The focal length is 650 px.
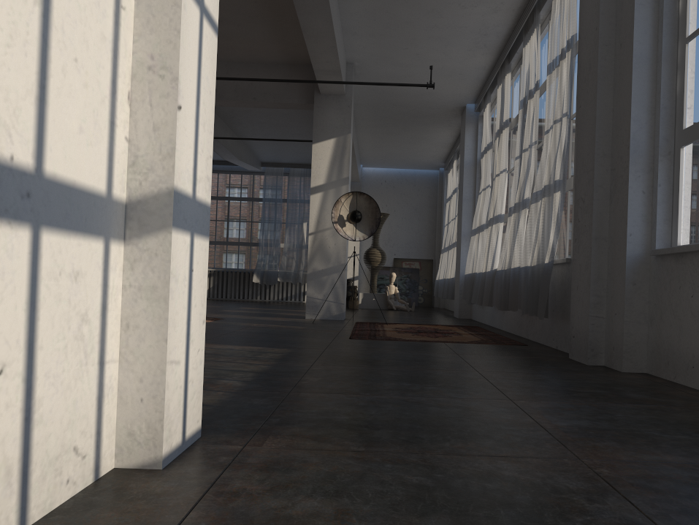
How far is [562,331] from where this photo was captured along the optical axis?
5956mm

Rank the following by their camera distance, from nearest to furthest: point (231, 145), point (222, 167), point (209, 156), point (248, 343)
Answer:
1. point (209, 156)
2. point (248, 343)
3. point (231, 145)
4. point (222, 167)

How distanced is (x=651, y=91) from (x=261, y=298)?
592 inches

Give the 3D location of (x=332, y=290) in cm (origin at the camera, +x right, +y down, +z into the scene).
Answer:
(-25, 43, 996)

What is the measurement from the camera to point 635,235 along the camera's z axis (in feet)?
14.7

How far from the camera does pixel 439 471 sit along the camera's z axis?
6.21 feet

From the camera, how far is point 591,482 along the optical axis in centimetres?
182

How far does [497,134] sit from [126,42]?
8.50 metres

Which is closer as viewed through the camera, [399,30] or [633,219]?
[633,219]

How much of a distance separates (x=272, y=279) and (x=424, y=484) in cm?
1659

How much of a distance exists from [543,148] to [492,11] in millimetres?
2191

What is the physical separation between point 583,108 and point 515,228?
100 inches

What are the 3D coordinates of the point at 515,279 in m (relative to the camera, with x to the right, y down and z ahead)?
(1.89, 0.20, 7.28)

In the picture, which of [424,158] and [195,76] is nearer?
[195,76]

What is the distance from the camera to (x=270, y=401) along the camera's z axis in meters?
2.94

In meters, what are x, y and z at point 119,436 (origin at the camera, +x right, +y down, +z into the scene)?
(-0.65, 0.49, 1.86)

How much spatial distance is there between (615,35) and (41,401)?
486 cm

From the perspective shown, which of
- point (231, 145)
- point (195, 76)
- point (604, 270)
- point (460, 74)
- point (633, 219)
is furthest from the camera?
point (231, 145)

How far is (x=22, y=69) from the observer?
134 cm

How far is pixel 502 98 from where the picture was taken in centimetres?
946

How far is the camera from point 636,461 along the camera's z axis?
205 cm

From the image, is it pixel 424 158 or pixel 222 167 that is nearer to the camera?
pixel 424 158

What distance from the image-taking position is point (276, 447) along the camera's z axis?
6.99 ft
